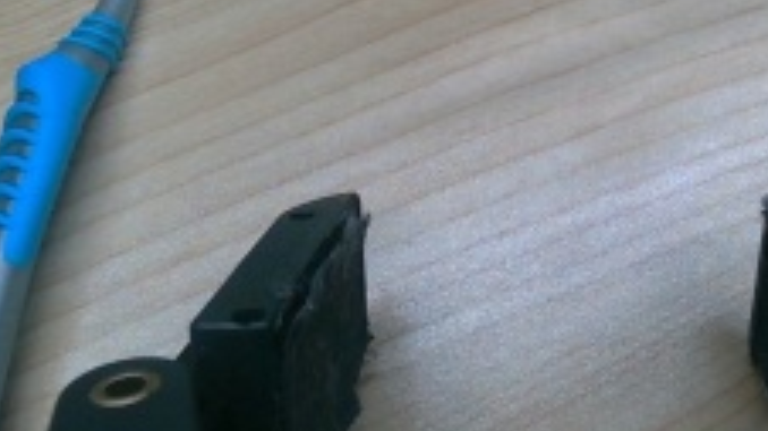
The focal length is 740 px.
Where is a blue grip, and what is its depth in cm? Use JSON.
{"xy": [56, 83], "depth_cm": 11.5}
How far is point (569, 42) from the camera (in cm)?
13.7
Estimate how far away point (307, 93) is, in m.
0.130
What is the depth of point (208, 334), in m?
0.065
